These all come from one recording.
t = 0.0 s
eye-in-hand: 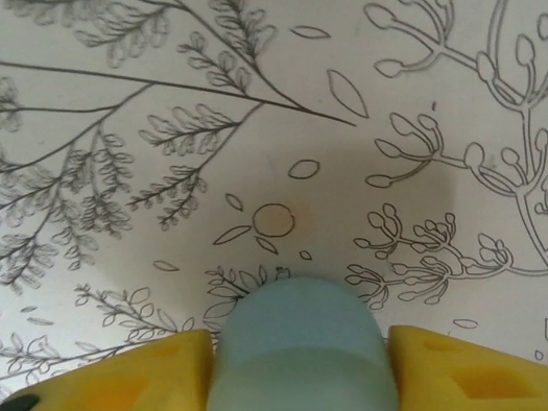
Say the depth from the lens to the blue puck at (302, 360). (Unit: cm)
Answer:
7.8 cm
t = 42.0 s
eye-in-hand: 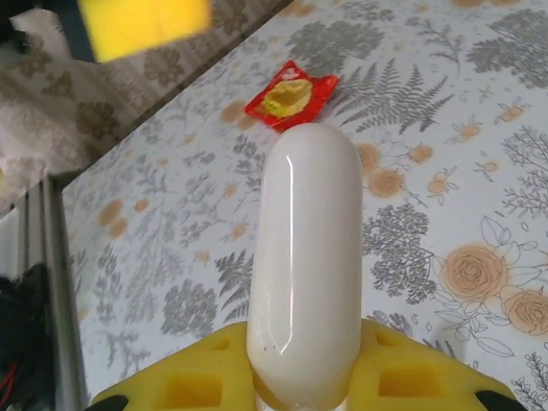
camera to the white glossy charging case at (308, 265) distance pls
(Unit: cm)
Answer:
7.2 cm
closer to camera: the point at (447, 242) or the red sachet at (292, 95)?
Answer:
the point at (447, 242)
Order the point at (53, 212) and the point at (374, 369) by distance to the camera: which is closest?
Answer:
the point at (374, 369)
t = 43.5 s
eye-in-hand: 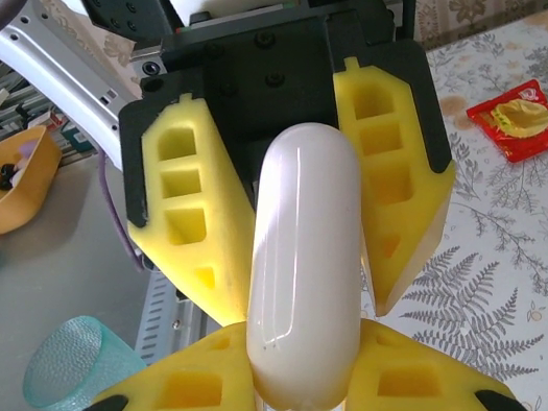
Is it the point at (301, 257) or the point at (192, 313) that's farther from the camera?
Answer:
the point at (192, 313)
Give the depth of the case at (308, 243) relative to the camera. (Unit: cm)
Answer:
7.3 cm
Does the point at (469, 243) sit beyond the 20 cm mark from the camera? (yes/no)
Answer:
yes
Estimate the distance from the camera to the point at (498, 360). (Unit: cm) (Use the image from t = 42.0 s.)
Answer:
23.2 cm
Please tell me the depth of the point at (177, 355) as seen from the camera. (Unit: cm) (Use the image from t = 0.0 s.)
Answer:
7.9 cm
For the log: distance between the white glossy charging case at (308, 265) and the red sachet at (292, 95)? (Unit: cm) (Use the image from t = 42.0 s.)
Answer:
40.2 cm
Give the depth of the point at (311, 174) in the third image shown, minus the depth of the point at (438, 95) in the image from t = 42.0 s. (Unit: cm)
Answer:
-29.1 cm
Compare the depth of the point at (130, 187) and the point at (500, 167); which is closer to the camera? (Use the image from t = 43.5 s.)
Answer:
the point at (130, 187)
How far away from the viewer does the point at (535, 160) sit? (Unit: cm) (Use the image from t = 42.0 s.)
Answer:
28.8 cm
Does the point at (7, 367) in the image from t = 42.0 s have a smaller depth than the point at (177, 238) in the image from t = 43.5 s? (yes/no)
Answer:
no
